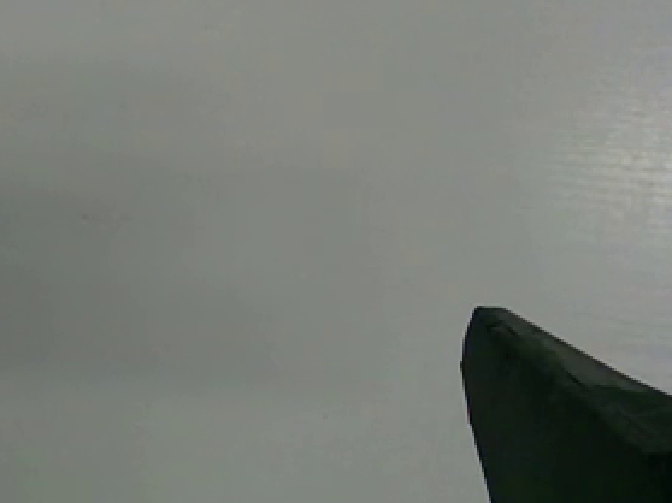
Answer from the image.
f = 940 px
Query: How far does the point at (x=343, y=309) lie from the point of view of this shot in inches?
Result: ~15.1 inches
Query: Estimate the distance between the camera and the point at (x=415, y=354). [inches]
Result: ~15.1 inches
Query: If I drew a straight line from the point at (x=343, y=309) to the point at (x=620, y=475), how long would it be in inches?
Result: ~11.3 inches
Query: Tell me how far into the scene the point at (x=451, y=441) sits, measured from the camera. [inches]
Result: ~15.1 inches
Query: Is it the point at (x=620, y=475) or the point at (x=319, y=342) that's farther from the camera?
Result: the point at (x=319, y=342)
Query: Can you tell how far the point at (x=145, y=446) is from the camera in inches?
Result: ~15.7 inches
